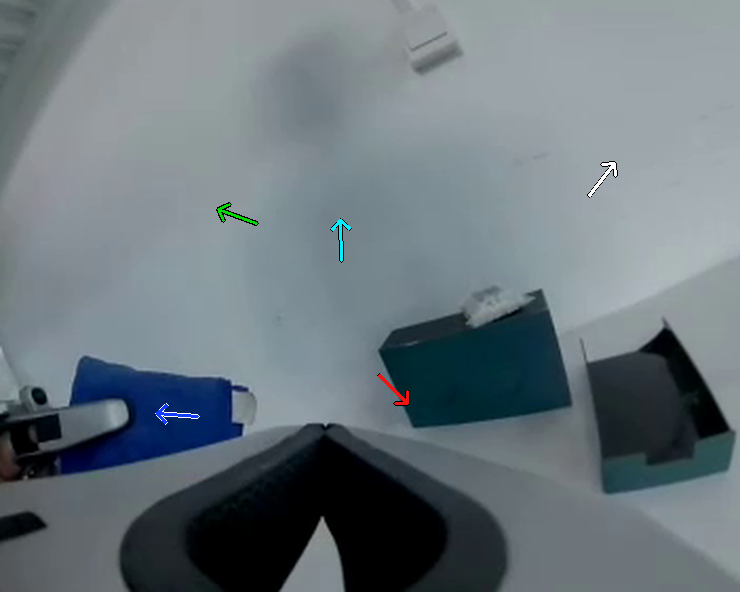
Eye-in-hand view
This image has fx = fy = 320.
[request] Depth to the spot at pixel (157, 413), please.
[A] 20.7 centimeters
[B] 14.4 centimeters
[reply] [A] 20.7 centimeters
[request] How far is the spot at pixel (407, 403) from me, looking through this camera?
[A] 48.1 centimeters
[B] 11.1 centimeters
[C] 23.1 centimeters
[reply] [A] 48.1 centimeters
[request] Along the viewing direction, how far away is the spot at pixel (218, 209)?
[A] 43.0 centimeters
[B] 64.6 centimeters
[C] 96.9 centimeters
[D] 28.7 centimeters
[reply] [B] 64.6 centimeters
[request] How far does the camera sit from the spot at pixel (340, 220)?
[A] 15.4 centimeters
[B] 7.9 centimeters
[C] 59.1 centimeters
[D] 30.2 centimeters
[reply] [C] 59.1 centimeters
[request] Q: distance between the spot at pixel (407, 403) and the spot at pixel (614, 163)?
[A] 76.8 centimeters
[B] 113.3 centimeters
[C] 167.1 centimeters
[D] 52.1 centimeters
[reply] [D] 52.1 centimeters
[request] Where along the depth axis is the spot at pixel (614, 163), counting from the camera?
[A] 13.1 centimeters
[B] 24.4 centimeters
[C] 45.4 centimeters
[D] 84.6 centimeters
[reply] [C] 45.4 centimeters
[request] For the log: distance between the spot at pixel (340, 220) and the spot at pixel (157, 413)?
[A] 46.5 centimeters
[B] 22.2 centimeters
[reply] [A] 46.5 centimeters
